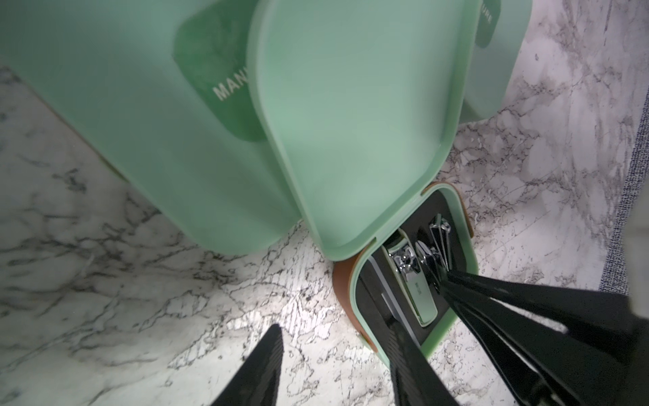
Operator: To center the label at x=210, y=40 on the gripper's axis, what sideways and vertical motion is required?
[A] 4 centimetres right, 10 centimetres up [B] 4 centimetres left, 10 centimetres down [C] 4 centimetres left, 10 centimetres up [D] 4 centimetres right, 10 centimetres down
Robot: C
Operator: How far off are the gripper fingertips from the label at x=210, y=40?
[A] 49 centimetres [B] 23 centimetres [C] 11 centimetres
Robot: C
